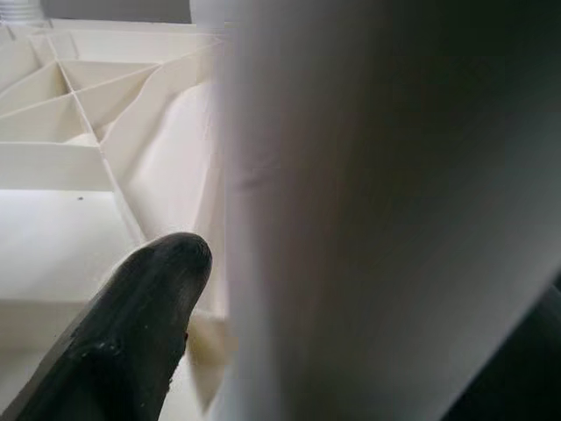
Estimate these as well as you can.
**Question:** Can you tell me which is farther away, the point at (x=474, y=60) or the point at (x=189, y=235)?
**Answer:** the point at (x=474, y=60)

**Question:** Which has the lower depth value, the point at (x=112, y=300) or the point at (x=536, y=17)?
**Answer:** the point at (x=112, y=300)

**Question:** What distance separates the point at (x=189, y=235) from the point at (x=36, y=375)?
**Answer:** 4.1 centimeters

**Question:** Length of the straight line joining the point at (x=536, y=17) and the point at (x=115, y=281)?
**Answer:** 14.2 centimeters

